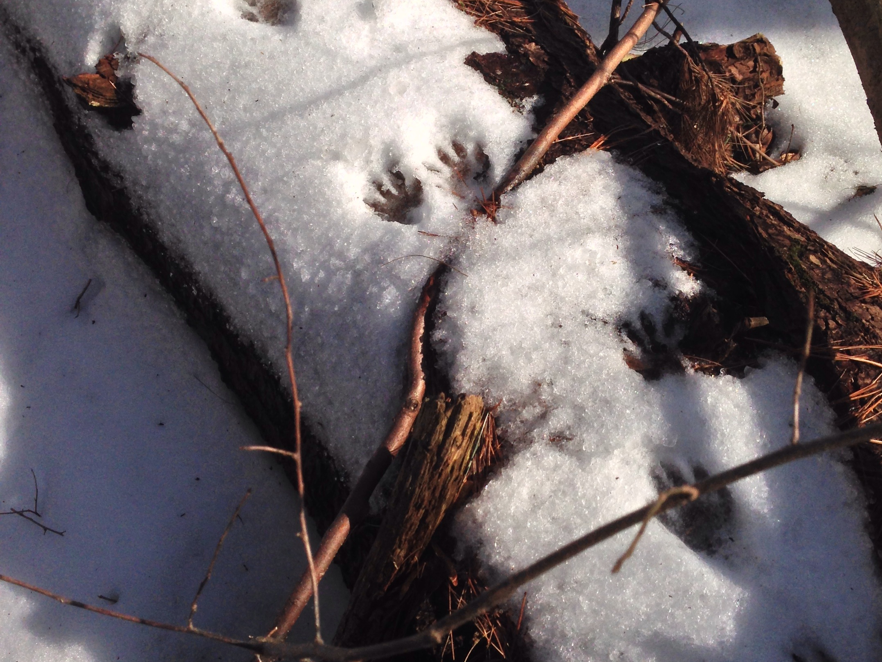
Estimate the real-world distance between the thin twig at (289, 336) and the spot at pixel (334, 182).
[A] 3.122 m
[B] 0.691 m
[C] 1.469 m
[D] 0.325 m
D
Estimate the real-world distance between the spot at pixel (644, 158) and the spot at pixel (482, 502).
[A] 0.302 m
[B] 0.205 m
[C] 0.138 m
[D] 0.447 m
D
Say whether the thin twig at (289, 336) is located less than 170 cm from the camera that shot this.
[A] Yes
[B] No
A
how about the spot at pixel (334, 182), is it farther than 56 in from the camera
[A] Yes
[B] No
B
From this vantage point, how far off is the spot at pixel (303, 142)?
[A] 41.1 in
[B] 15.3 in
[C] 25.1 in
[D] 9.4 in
A
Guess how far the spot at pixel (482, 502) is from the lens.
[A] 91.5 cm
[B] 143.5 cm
A
